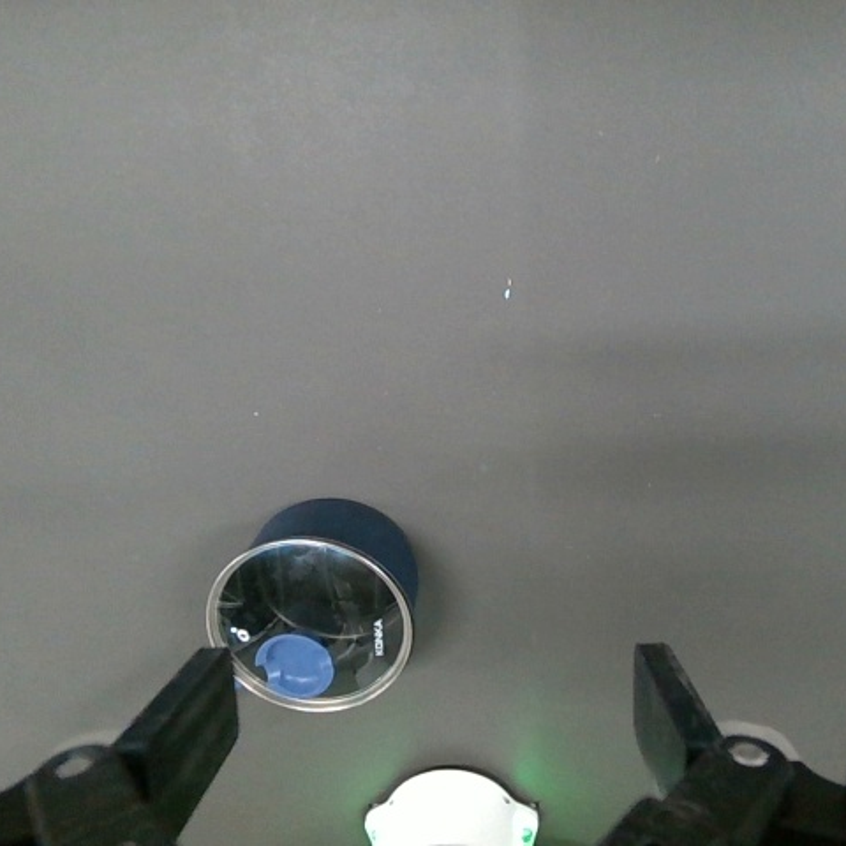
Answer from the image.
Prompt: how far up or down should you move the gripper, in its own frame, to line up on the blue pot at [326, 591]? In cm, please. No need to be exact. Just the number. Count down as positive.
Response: 10

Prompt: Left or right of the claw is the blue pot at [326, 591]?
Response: left

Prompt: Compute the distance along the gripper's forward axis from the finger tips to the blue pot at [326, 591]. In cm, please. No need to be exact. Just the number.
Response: 38

